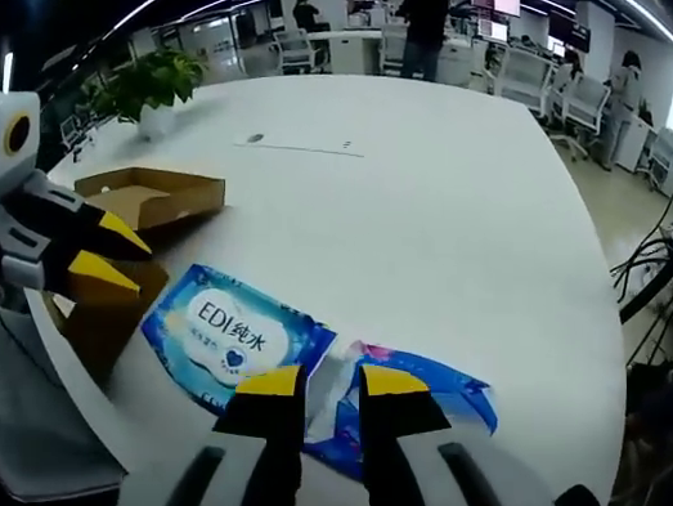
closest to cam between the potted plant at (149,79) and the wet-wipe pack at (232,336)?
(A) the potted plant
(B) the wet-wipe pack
(B)

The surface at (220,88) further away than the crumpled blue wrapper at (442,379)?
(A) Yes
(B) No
(A)

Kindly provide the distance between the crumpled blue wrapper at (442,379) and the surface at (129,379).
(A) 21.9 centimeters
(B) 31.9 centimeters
(B)

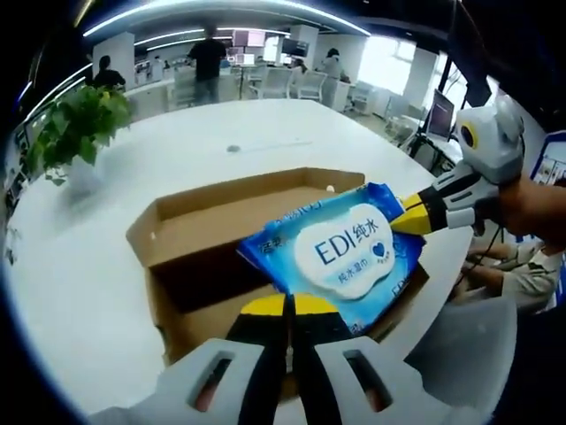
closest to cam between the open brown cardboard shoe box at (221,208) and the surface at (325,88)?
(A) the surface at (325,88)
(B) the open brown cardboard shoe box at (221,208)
(B)

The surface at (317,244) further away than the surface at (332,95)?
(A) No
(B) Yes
(A)

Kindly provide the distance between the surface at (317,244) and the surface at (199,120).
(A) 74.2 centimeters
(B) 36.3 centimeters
(A)

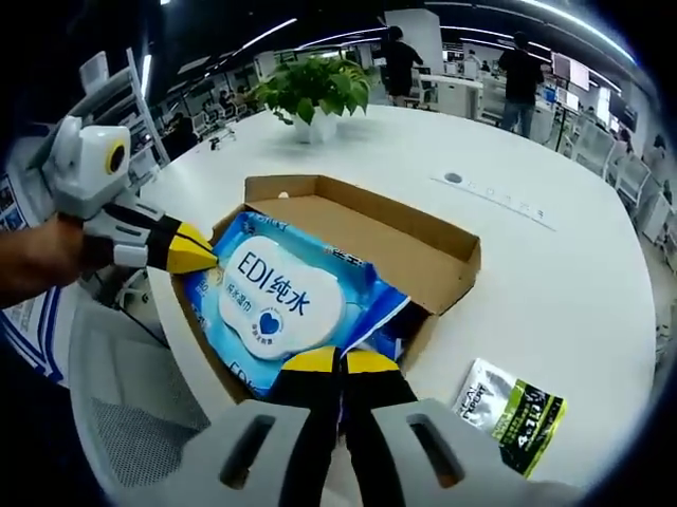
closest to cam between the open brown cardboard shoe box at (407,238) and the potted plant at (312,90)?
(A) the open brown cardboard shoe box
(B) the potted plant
(A)

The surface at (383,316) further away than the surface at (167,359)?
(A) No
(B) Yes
(A)

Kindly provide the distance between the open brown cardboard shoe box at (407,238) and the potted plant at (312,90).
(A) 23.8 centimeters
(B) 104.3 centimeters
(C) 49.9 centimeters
(C)

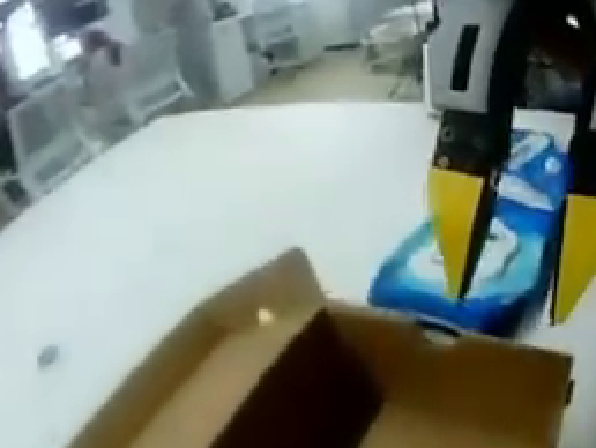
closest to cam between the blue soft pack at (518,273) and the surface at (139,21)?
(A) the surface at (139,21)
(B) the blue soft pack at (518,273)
(B)

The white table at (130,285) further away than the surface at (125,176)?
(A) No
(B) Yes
(A)

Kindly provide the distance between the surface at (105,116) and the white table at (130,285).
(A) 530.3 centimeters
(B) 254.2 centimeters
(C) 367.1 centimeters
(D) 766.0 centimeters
(B)

